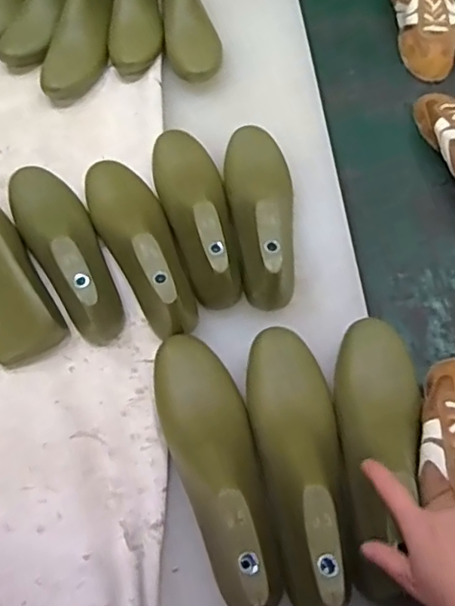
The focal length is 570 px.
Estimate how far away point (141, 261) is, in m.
0.63
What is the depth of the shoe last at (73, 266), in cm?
68.0
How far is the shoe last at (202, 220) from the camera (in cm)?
69.5
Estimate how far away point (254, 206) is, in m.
0.65
